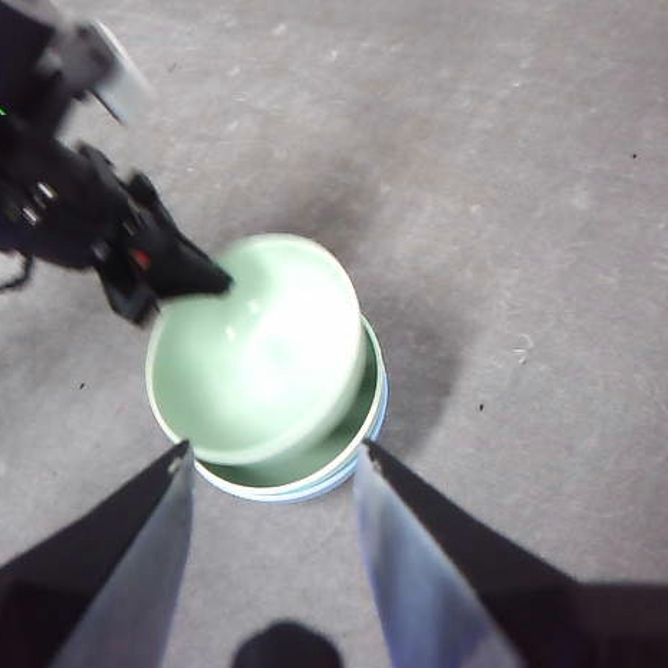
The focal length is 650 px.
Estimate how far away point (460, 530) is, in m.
0.093
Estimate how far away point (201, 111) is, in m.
0.650
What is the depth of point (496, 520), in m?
0.386
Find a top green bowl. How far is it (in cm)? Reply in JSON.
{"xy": [254, 368], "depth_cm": 38.4}
